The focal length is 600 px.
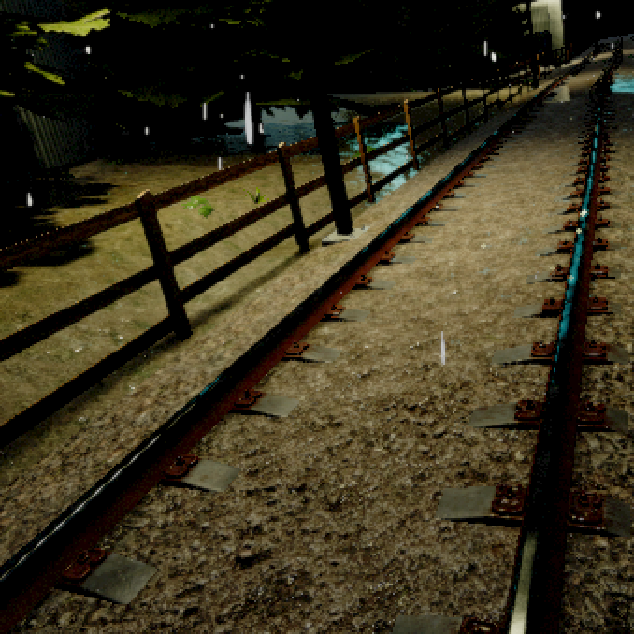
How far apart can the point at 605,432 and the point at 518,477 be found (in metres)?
0.53

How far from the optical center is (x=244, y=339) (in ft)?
16.9

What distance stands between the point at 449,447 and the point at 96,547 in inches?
70.2

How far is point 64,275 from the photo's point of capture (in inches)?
267

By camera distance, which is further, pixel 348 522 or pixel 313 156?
pixel 313 156

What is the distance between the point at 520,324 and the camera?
422 cm

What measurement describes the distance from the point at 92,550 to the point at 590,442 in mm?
2387

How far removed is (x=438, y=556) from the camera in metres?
2.49

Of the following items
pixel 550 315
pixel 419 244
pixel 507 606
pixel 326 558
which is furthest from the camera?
pixel 419 244

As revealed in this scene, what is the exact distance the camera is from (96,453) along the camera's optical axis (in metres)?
4.00

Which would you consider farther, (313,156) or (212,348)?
(313,156)

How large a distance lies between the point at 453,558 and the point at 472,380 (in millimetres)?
1411

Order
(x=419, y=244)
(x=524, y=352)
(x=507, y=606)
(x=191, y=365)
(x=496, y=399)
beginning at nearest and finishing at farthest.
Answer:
(x=507, y=606) < (x=496, y=399) < (x=524, y=352) < (x=191, y=365) < (x=419, y=244)

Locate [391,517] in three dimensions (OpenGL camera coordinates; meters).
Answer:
(0.35, -0.89, -2.77)

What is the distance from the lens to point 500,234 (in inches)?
249

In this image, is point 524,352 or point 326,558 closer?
point 326,558

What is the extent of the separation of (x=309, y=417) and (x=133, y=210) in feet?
8.98

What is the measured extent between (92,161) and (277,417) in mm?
11969

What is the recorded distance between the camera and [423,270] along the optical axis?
5788 mm

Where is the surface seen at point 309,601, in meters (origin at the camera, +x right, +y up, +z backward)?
(-0.02, -1.10, -2.46)

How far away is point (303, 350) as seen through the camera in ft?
14.8

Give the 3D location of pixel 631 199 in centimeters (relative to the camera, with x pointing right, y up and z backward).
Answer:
(365, 138, -656)

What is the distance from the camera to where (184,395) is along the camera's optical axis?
14.4 ft
